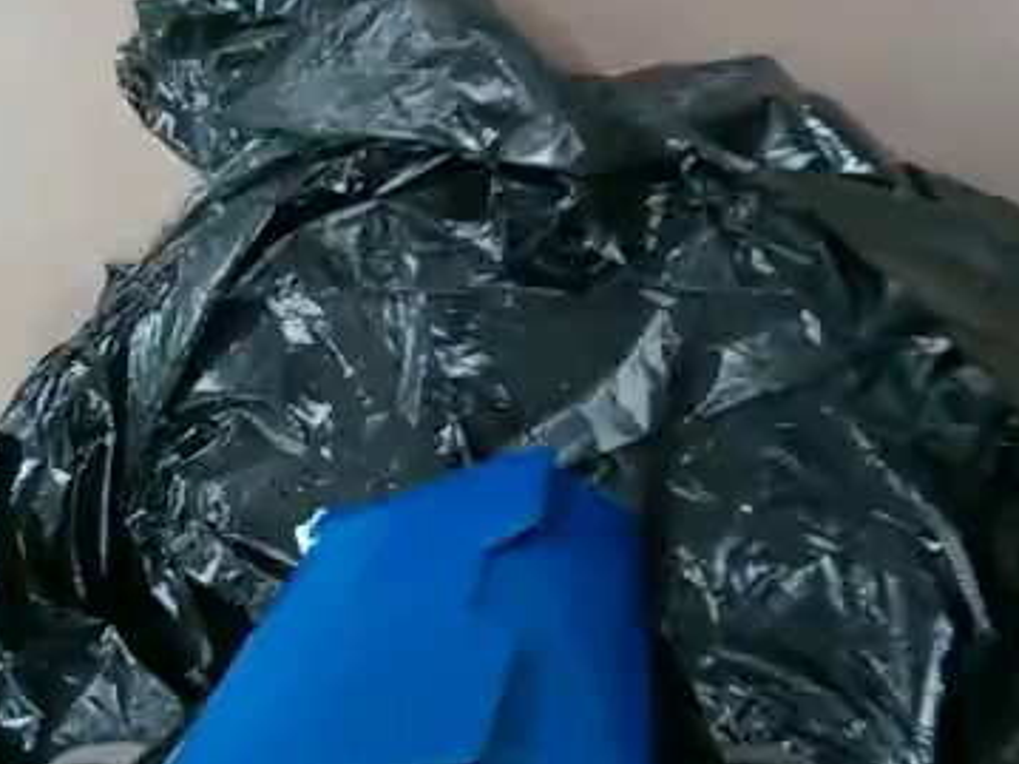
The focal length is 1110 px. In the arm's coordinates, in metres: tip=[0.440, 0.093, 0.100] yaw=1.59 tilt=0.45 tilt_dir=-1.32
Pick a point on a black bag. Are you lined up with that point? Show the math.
Black bag: pixel (1014, 509)
Spot straight below the gripper: (687, 466)
Gap right in the image ≈ 0.066 m
Gap up in the image ≈ 0.006 m, ignoring height (the point only appears below the landing spot because of the viewpoint)
Image right, in the arm's axes = (cos(yaw), sin(yaw)) = (cos(1.59), sin(1.59)) = (-0.019, 1.000)
Image up, in the arm's axes = (-sin(yaw), cos(yaw)) = (-1.000, -0.019)
Move = gap right * image right + gap up * image up = 0.066 * (-0.019, 1.000) + 0.006 * (-1.000, -0.019) = (-0.007, 0.066) m
Target = tip + move = (0.440, 0.093) + (-0.007, 0.066) = (0.433, 0.159) m
Length of the move = sqrt((-0.007)^2 + 0.066^2) = 0.066 m
Lined up (within 0.02 m)? 0.066 >= 0.02, so no
